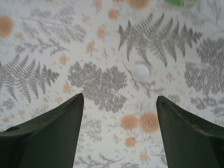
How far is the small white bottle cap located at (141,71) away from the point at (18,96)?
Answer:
about 10.5 in
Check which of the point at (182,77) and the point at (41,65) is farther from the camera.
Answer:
the point at (41,65)
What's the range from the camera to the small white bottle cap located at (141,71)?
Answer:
about 12.7 in
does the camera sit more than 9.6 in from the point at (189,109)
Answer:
yes
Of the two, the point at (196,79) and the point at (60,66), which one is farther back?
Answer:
the point at (60,66)
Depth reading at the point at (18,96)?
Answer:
about 14.7 in
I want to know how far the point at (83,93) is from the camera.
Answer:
about 13.7 in
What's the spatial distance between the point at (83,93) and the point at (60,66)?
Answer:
about 2.9 in
